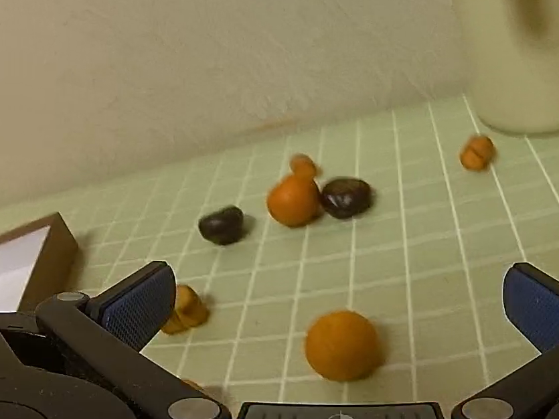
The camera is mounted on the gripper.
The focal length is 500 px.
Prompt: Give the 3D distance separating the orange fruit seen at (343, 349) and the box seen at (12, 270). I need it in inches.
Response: 16.0

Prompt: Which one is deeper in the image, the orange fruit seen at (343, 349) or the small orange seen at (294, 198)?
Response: small orange

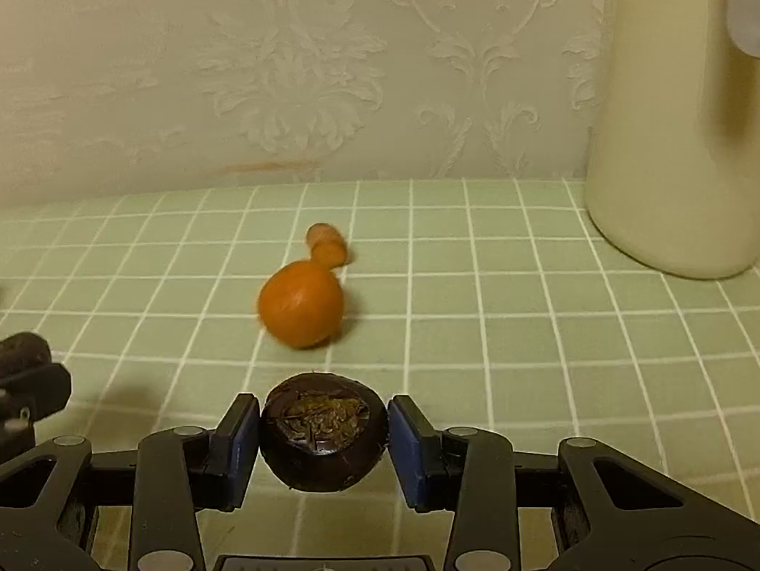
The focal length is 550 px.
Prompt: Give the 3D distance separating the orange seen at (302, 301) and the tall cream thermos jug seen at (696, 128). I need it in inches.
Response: 8.2

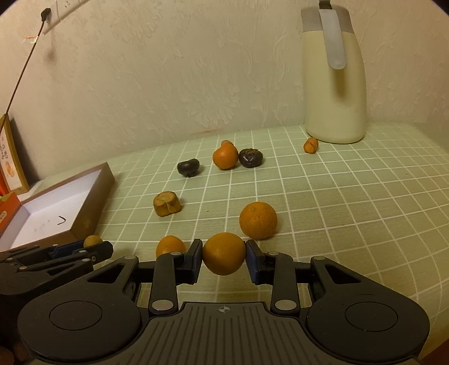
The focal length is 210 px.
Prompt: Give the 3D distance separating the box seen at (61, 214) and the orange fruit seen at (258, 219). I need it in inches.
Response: 15.5

